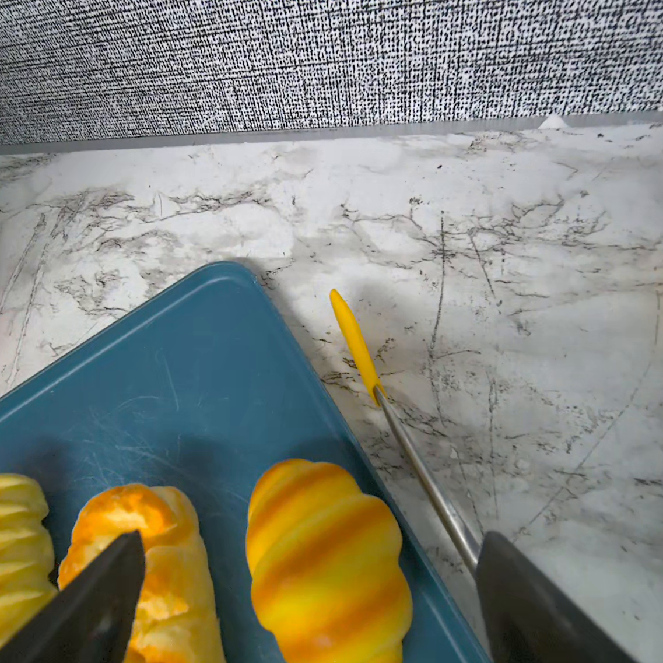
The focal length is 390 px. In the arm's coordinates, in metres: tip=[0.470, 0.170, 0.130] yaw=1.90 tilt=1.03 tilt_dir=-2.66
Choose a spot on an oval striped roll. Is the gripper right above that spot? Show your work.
Oval striped roll: pixel (327, 579)
Going straight down, the gripper lands at: (350, 571)
Error right in the image ≈ -0.009 m
Error up in the image ≈ -0.003 m
Image right, in the arm's axes = (cos(yaw), sin(yaw)) = (cos(1.90), sin(1.90)) = (-0.323, 0.946)
Image up, in the arm's axes = (-sin(yaw), cos(yaw)) = (-0.946, -0.323)
Move = error right × image right + error up × image up = -0.009 × (-0.323, 0.946) + (-0.003) × (-0.946, -0.323) = (0.006, -0.008) m
New position = tip + move = (0.470, 0.170) + (0.006, -0.008) = (0.476, 0.162) m
Length of the move = √(0.006² + (-0.008)²) = 0.010 m
Lined up (within 0.02 m)? 0.010 < 0.02, so yes
